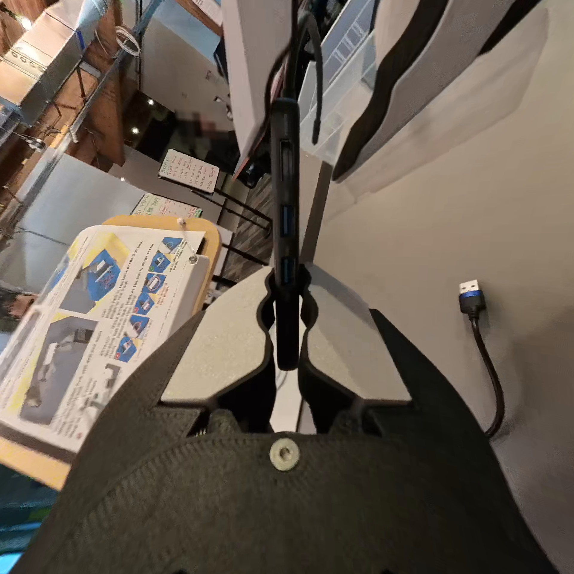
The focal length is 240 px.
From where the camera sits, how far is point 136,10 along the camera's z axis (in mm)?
4697

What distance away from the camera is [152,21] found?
485.4 centimetres

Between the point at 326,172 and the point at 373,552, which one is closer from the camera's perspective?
the point at 373,552

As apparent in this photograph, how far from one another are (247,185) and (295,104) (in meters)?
3.284

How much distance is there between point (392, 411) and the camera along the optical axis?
6.0 centimetres

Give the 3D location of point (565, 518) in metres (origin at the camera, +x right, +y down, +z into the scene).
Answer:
(0.135, 0.112, 0.117)

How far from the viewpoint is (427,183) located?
0.842ft

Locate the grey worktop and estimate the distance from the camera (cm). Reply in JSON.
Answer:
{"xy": [435, 248], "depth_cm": 22.4}

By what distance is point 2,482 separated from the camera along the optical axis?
329.2cm

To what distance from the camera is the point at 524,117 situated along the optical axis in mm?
197

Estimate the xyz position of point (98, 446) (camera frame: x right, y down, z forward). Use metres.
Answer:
(-0.042, 0.035, 0.054)

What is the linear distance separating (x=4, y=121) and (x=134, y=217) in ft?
10.959

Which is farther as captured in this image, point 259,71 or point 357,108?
point 357,108

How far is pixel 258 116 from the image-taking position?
0.089 meters

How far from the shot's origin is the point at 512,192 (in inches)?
7.28

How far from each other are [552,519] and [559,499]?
0.40 inches

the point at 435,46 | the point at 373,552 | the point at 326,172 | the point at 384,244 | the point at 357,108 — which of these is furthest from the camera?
the point at 326,172

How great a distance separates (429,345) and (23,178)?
16.411 feet
